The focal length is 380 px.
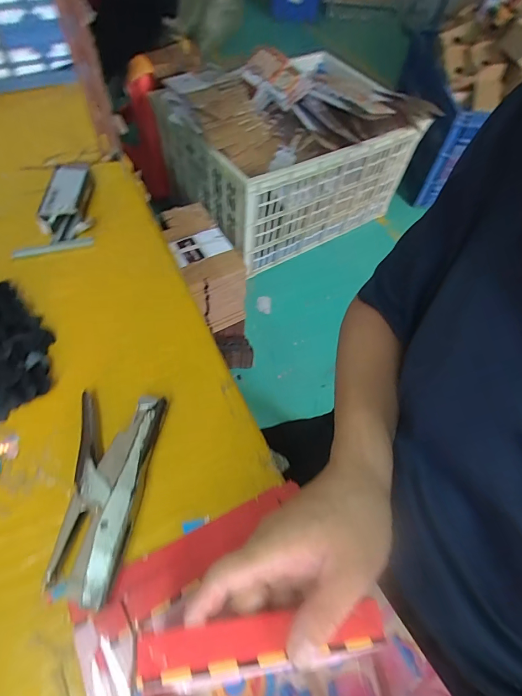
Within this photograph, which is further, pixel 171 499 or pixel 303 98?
pixel 303 98

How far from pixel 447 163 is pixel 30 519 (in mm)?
1823

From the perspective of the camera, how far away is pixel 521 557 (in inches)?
8.89

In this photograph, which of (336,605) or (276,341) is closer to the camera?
(336,605)

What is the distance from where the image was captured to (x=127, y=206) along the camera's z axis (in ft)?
1.90

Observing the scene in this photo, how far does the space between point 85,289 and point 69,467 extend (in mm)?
232

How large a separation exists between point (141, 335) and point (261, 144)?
1052 mm

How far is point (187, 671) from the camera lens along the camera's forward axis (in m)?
0.22

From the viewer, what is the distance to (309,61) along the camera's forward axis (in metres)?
1.53

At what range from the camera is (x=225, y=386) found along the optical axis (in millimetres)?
433

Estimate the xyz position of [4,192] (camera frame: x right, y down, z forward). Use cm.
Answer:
(-39.0, -23.6, 57.4)

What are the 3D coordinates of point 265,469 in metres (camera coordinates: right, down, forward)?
(0.005, 0.123, 0.381)

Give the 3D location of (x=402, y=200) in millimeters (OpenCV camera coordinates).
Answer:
(624, -653, 1666)

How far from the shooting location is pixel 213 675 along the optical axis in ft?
0.72

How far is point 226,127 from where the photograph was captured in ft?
3.75

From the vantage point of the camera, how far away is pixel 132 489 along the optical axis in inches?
13.41

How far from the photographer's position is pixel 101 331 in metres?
0.46

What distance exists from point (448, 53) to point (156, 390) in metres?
1.79

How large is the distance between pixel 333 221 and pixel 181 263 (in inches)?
31.86

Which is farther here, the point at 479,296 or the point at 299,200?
the point at 299,200

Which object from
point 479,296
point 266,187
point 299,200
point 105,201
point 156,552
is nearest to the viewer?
point 479,296

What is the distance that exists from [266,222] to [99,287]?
2.896 ft

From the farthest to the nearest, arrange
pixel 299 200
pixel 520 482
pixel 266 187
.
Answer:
pixel 299 200, pixel 266 187, pixel 520 482
